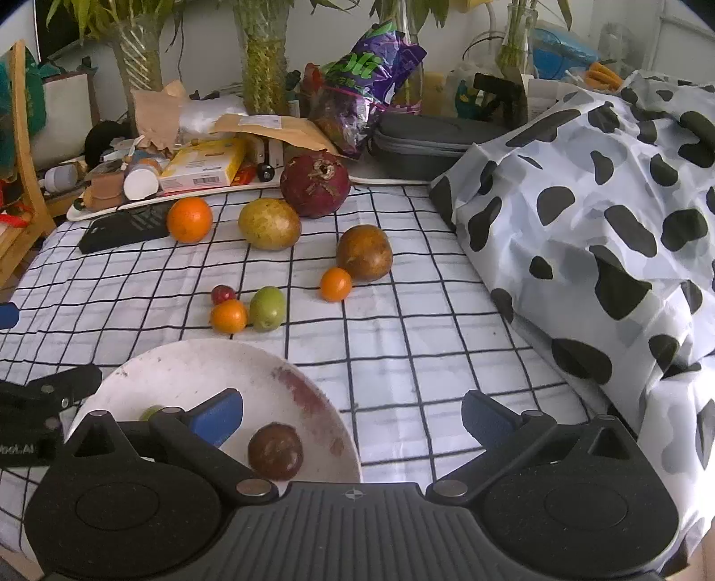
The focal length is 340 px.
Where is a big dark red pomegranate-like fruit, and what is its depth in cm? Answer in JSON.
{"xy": [315, 182], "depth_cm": 32.1}
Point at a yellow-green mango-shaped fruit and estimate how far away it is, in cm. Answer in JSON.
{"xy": [270, 224], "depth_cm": 29.5}
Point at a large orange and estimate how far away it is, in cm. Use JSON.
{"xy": [189, 219], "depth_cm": 30.9}
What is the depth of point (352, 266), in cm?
27.7
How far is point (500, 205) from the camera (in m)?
0.293
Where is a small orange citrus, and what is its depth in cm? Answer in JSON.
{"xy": [229, 315], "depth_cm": 24.7}
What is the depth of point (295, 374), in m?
0.201
